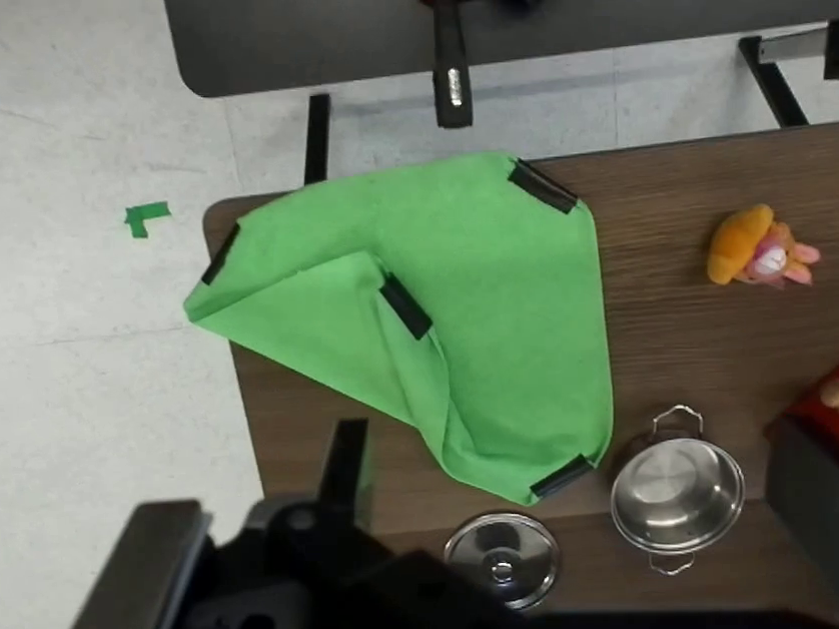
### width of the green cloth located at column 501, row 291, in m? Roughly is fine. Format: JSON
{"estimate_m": 0.27}

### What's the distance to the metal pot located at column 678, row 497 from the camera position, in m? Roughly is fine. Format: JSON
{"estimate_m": 0.57}

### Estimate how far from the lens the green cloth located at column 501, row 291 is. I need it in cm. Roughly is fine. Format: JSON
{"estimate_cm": 51}

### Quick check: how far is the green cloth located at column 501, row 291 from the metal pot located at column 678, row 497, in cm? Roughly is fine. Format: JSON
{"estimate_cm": 22}

